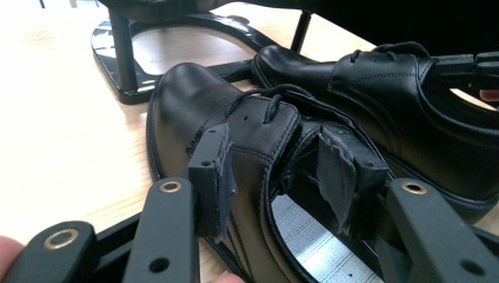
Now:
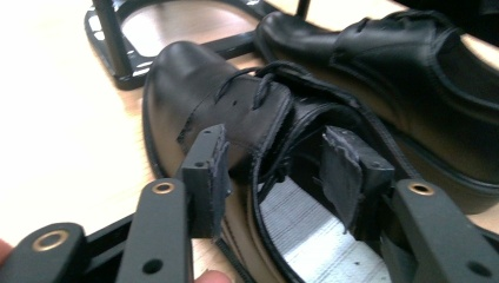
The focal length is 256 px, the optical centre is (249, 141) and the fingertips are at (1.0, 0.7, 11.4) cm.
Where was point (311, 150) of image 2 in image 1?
[308, 167]
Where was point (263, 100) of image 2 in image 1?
[273, 116]
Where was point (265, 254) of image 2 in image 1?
[277, 253]
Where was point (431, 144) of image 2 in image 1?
[417, 164]
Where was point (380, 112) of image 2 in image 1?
[374, 135]
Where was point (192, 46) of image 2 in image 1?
[198, 68]
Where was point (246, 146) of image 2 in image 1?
[259, 154]
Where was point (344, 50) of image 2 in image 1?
[340, 77]
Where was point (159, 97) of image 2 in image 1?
[166, 111]
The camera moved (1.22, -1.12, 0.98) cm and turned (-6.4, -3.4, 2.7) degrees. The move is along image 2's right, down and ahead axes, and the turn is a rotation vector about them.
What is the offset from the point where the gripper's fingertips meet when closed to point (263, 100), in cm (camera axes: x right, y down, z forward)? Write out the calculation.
Match in image 1: (273, 116)
Lens distortion: small
Without the rotation = (273, 116) rotated by (6.4, 3.4, -2.7) degrees = (287, 85)
Parallax in x = 287 - 263 = 24 px
Pixels from centre = 287 - 249 = 38 px
Depth = (focal length * move right - pixels from centre * move ahead) / parallax = (256 * 1.22 - 38 * 0.98) / 24 = (312.32 - 37.24) / 24 = 275.08 / 24 = 11.5 cm
Right of the camera = (x - centre x) * depth / focal length = (263 - 249) * 11.5 / 256 = 0.6 cm
Down from the camera = (y - centre y) * depth / focal length = (100 - 141) * 11.5 / 256 = -1.8 cm
From the fingertips = (right, down, depth) - fingertips = (0.6, -1.8, 11.5) - (1.0, 0.7, 11.4) = (-0.4, -2.5, 0.1) cm
Between the fingers? no
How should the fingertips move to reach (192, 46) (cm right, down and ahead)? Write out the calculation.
Match in image 1: (198, 68)
Lens distortion: small
Without the rotation = (198, 68) rotated by (6.4, 3.4, -2.7) degrees = (208, 39)
Parallax in x = 208 - 192 = 16 px
Pixels from centre = 208 - 249 = -41 px
Depth = (focal length * move right - pixels from centre * move ahead) / parallax = (256 * 1.22 - (-41) * 0.98) / 16 = (312.32 - (-40.18)) / 16 = 352.5 / 16 = 22.0 cm
Right of the camera = (x - centre x) * depth / focal length = (192 - 249) * 22.0 / 256 = -4.9 cm
Down from the camera = (y - centre y) * depth / focal length = (46 - 141) * 22.0 / 256 = -8.2 cm
From the fingertips = (right, down, depth) - fingertips = (-4.9, -8.2, 22.0) - (1.0, 0.7, 11.4) = (-5.9, -8.9, 10.6) cm
Between the fingers? no
